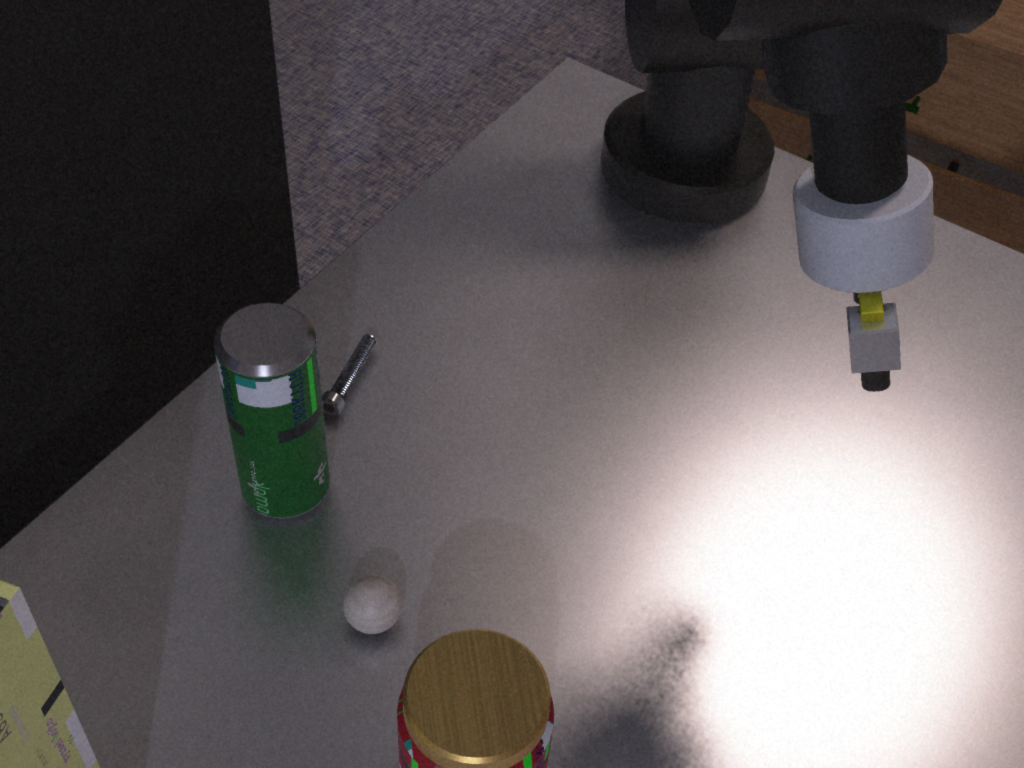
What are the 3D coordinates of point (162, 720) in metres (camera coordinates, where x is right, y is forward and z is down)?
(-0.183, 0.676, 0.176)

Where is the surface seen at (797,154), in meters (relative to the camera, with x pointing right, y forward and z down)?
(0.447, 2.020, -0.359)

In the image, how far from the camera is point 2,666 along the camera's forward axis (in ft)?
1.514

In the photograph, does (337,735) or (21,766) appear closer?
(21,766)

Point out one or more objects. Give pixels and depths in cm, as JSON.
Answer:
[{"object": "bolt", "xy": [347, 376], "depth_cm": 82.2}, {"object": "can", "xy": [274, 408], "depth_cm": 68.3}]

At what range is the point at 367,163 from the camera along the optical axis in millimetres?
2059

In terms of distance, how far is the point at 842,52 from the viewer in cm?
50.9

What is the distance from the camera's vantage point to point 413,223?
93.8 cm

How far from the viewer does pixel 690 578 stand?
74.9cm

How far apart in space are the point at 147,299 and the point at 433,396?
1.981ft

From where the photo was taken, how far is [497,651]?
23.76 inches

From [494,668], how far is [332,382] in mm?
292

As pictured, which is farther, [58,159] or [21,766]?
[58,159]

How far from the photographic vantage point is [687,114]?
907 mm

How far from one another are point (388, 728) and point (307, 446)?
16.0cm

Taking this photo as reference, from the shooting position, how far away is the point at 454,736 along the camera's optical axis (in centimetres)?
57.5

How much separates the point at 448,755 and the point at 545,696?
52 mm

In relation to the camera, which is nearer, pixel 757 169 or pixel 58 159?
pixel 757 169
